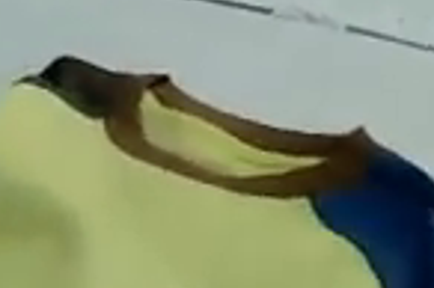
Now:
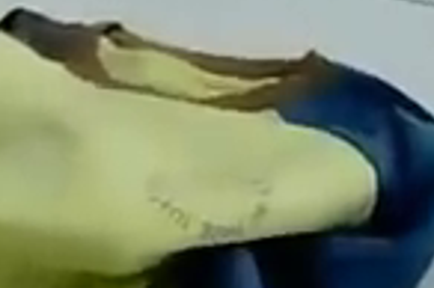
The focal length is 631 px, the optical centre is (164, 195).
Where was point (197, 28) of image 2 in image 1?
[247, 89]
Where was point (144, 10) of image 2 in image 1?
[196, 62]
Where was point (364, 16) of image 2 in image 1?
[423, 82]
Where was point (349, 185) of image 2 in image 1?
out of view
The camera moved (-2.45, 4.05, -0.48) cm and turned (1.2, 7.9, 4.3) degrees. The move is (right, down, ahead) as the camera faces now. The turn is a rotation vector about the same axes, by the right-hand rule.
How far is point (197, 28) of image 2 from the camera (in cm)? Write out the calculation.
Match in image 1: (247, 89)
Lens distortion: too large to triangulate
Estimated depth ≈ 34.6 cm
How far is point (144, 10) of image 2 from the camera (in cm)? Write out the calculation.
Match in image 1: (196, 62)
Lens distortion: too large to triangulate
Estimated depth ≈ 37.1 cm
